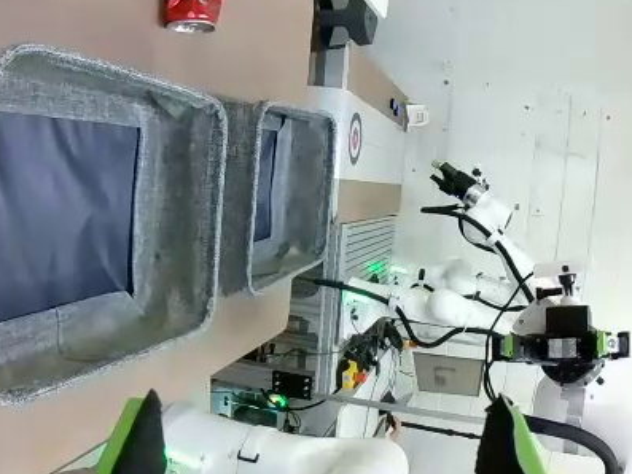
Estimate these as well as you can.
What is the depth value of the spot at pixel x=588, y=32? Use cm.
311.7 centimetres
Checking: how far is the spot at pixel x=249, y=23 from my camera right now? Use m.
0.738 metres
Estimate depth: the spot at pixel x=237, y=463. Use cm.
82.5 centimetres
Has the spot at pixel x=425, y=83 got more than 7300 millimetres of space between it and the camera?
No
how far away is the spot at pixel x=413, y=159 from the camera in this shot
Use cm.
357.3 centimetres
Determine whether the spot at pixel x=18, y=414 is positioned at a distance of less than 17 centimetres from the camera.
No
